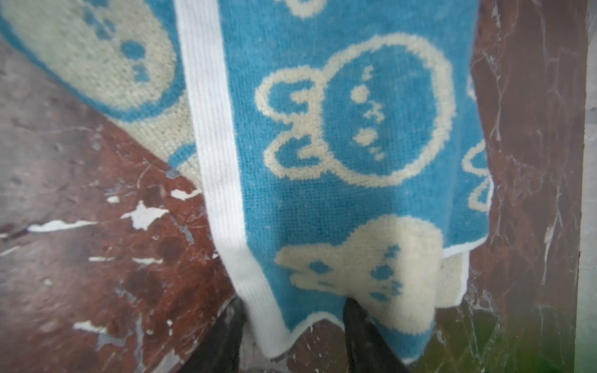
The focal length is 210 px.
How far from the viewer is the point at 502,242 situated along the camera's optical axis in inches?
7.81

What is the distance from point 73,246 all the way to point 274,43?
9.7 cm

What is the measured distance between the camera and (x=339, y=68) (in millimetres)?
71

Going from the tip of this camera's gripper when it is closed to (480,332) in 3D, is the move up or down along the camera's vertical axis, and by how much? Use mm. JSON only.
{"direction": "down", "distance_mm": 72}

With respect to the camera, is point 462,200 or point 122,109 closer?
point 122,109

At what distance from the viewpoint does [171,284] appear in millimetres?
86

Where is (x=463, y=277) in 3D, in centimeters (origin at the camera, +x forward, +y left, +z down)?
(13.8, -11.4, 5.5)

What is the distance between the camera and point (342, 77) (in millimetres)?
71

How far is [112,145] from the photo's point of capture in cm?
7.7

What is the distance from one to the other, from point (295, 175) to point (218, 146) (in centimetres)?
2.9

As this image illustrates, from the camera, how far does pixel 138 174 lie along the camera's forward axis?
8.0 cm

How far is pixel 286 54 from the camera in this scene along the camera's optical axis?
74 millimetres

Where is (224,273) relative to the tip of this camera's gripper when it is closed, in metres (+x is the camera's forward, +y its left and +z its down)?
(0.001, 0.029, -0.014)

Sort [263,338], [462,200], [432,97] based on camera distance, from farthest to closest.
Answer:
[462,200], [263,338], [432,97]

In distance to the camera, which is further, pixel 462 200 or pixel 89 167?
pixel 462 200

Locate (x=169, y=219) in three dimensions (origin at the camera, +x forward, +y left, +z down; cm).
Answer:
(8.5, 4.9, 1.2)

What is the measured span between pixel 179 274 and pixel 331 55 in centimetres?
9.8

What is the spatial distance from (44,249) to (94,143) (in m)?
0.04

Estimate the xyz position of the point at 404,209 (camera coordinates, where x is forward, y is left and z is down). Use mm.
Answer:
(67, -36, 7)

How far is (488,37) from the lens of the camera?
0.17 meters

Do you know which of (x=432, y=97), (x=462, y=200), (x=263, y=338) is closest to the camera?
(x=432, y=97)

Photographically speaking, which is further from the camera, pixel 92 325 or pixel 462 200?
pixel 462 200

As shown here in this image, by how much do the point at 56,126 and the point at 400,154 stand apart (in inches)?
4.49

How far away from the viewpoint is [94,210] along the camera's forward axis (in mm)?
75

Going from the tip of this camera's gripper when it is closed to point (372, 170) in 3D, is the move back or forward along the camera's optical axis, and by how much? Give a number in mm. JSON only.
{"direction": "back", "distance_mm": 24}

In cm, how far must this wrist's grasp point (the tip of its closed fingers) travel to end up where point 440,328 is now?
14.7

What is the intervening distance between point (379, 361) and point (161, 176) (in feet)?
0.31
